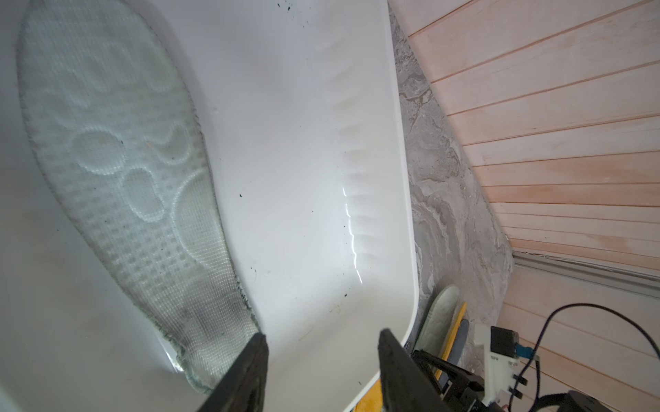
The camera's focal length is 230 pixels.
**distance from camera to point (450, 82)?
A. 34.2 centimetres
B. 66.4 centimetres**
A.

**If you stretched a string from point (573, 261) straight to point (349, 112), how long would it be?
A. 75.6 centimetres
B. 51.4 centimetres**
A.

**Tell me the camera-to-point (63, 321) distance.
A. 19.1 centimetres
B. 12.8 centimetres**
B.

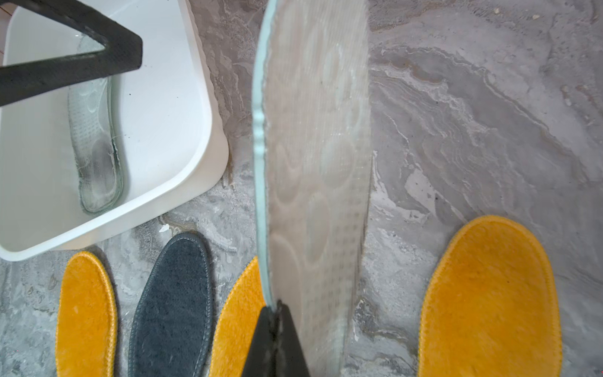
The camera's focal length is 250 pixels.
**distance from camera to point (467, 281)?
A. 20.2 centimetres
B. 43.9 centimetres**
A.

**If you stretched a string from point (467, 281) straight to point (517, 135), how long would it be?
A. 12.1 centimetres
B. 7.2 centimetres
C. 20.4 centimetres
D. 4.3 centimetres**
A.

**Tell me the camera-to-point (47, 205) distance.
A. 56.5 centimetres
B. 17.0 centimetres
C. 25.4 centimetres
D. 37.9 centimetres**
C.

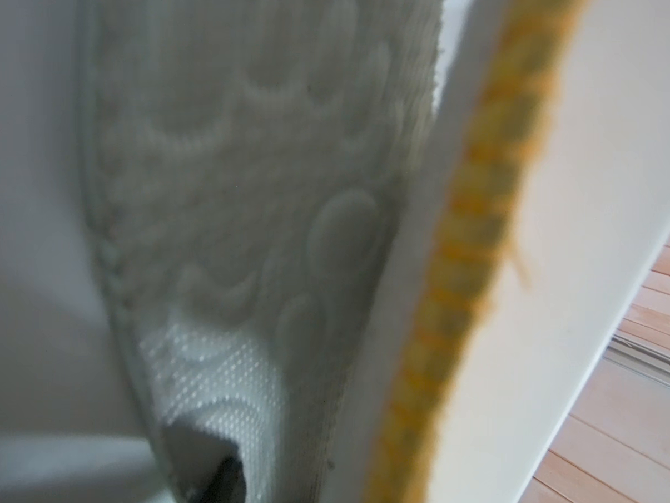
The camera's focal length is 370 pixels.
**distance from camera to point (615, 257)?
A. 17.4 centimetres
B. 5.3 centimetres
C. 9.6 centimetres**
C.

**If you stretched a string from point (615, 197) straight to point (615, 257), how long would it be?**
1.4 centimetres.

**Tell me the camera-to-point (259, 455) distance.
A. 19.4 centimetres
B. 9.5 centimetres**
B.

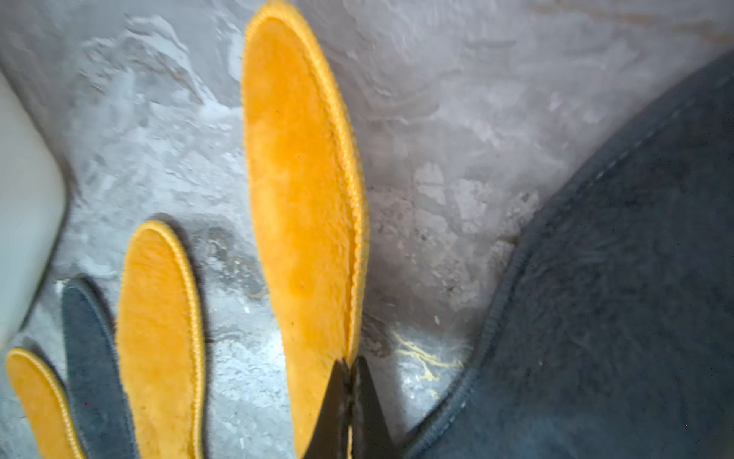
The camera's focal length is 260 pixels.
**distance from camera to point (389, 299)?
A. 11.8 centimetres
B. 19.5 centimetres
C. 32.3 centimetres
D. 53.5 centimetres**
A.

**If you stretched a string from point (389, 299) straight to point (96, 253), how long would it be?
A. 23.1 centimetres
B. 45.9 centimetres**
A.

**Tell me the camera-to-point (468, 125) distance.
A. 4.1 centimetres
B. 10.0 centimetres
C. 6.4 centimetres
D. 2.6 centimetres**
B.

